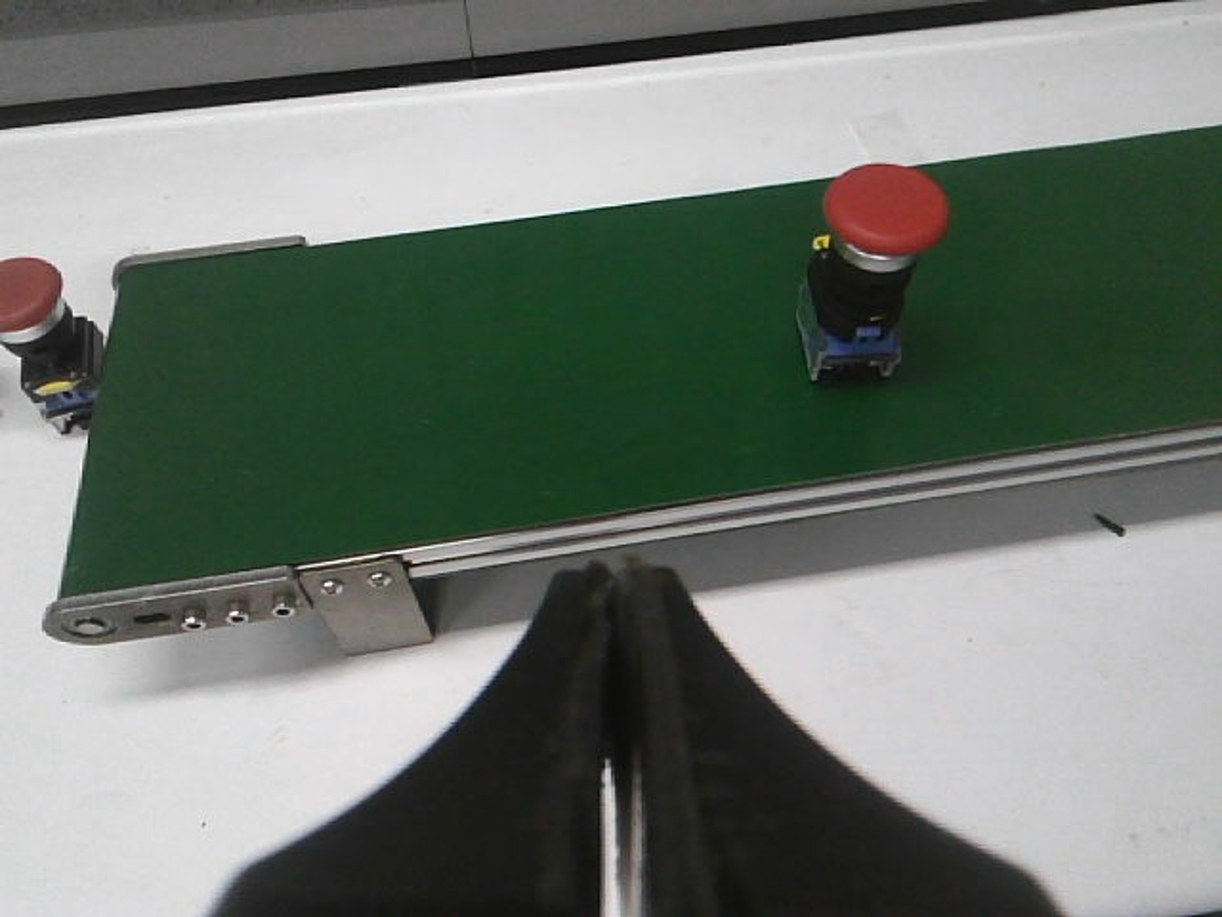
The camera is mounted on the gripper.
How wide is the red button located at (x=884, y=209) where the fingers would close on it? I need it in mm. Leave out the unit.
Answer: 36
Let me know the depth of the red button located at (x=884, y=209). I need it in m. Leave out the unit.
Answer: 0.290
